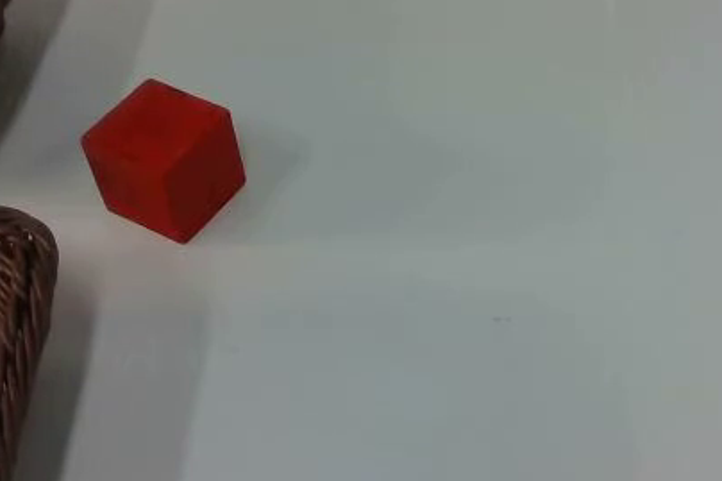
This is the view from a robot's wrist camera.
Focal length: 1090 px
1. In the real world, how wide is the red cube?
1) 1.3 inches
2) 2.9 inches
2
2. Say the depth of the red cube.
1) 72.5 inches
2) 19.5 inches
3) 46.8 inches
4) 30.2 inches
2
